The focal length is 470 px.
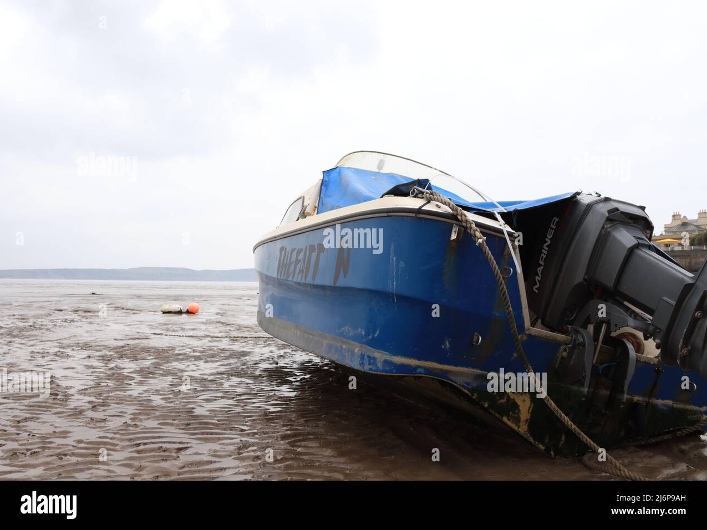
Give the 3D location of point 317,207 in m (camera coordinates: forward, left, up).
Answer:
(4.59, 0.36, 0.57)

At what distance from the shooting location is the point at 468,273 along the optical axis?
2.76 meters

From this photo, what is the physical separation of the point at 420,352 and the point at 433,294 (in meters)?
0.36

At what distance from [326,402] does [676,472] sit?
2818mm

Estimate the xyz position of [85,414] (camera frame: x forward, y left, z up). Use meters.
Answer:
(3.87, 2.23, -1.25)

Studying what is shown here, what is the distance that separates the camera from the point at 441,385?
308cm

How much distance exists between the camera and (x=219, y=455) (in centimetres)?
306

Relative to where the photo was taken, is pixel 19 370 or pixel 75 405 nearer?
pixel 75 405

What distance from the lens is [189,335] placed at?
9279mm

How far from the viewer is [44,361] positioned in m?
6.14

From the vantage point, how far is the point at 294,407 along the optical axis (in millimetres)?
4324

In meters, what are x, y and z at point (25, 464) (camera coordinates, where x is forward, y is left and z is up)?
(2.81, 1.98, -1.21)

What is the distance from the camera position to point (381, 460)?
3074mm

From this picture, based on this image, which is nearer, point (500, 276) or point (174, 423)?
point (500, 276)

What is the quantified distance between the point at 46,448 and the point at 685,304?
397cm

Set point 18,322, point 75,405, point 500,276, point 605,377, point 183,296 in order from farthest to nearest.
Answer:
point 183,296, point 18,322, point 75,405, point 605,377, point 500,276

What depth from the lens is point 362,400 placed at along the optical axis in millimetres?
4598

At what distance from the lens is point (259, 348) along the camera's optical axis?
26.1 feet

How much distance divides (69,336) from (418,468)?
7847mm

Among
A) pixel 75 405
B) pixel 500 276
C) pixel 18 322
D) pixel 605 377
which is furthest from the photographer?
pixel 18 322

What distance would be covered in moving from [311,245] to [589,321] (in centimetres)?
217

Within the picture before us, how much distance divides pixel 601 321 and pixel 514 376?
733 mm
